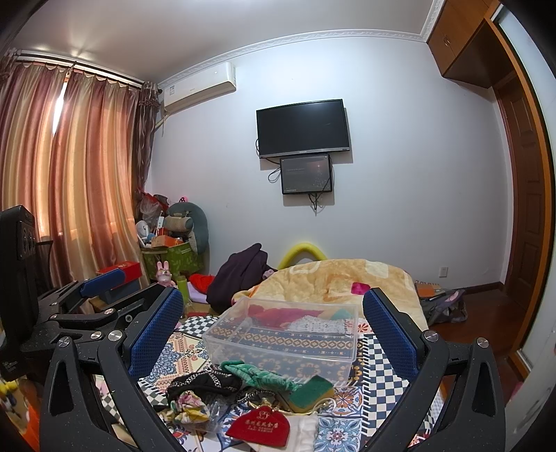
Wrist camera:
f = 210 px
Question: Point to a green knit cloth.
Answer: (261, 376)

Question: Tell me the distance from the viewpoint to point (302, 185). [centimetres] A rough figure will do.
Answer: 161 cm

